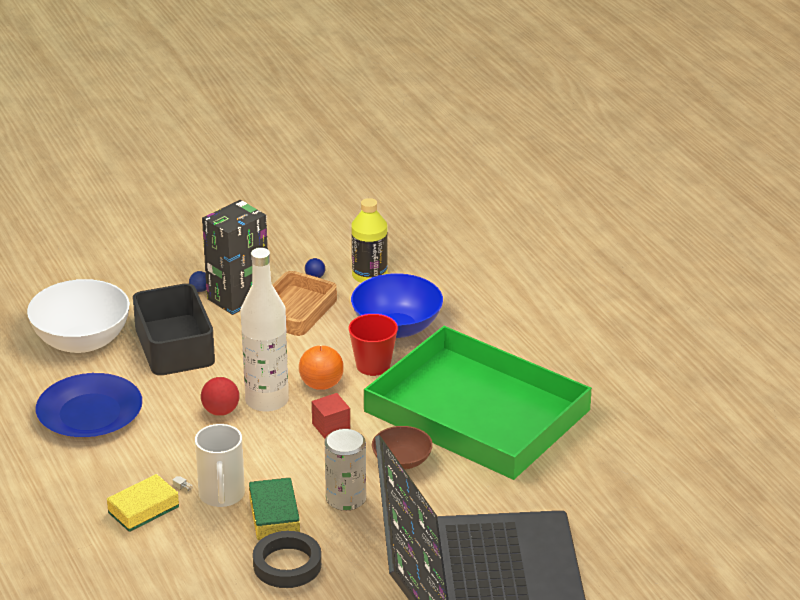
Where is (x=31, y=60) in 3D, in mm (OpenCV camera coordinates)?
(-830, -539, 4557)

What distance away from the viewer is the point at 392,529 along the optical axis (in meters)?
2.969

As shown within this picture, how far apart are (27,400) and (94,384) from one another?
118 millimetres

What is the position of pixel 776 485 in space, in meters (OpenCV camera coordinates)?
(0.619, 0.305, 3.324)

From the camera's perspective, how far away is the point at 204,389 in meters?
3.449

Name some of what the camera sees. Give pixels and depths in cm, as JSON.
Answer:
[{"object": "mug", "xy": [220, 465], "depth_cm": 321.2}, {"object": "box", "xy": [231, 252], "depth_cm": 365.3}]

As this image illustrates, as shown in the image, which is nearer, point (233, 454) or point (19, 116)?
point (233, 454)

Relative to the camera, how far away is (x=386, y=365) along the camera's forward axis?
11.709 feet

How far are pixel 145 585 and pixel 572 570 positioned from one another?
2.167 feet

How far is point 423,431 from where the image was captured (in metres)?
3.390

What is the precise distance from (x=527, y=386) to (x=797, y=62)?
1.395 metres

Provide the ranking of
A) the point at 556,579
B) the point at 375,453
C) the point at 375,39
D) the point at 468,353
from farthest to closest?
1. the point at 375,39
2. the point at 468,353
3. the point at 375,453
4. the point at 556,579

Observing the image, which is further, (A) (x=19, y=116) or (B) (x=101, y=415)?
(A) (x=19, y=116)

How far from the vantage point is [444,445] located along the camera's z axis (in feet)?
11.153

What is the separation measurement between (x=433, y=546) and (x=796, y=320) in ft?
3.134

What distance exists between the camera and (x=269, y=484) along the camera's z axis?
10.722ft

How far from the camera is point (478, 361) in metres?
3.600

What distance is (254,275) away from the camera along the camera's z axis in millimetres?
3362
